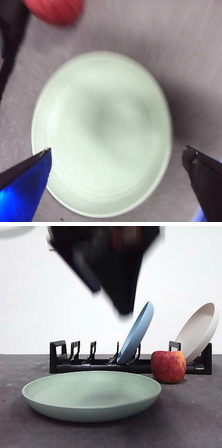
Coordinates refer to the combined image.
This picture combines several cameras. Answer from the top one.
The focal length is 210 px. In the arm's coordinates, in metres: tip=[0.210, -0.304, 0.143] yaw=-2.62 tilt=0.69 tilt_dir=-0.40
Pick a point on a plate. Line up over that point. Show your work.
Plate: at (102, 133)
Going straight down, the gripper lands at: (170, 150)
Offset right in the image ~ -0.092 m
Offset up in the image ~ 0.023 m
Image right, in the arm's axes = (cos(yaw), sin(yaw)) = (cos(-2.62), sin(-2.62)) = (-0.867, -0.498)
Image up, in the arm's axes = (-sin(yaw), cos(yaw)) = (0.498, -0.867)
Move = offset right * image right + offset up * image up = -0.092 * (-0.867, -0.498) + 0.023 * (0.498, -0.867) = (0.091, 0.026) m
Target = tip + move = (0.210, -0.304) + (0.091, 0.026) = (0.301, -0.278) m
Length of the move = sqrt(0.091**2 + 0.026**2) = 0.095 m
Lined up before the move (within 0.02 m)? 0.095 >= 0.02, so no
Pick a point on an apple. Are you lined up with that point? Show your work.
Apple: at (54, 11)
Going straight down, the gripper lands at: (170, 150)
Offset right in the image ~ -0.128 m
Offset up in the image ~ 0.183 m
Image right, in the arm's axes = (cos(yaw), sin(yaw)) = (cos(-2.62), sin(-2.62)) = (-0.867, -0.498)
Image up, in the arm's axes = (-sin(yaw), cos(yaw)) = (0.498, -0.867)
Move = offset right * image right + offset up * image up = -0.128 * (-0.867, -0.498) + 0.183 * (0.498, -0.867) = (0.202, -0.095) m
Target = tip + move = (0.210, -0.304) + (0.202, -0.095) = (0.412, -0.399) m
Length of the move = sqrt(0.202**2 + (-0.095)**2) = 0.223 m
Lined up (within 0.02 m)? 0.223 >= 0.02, so no
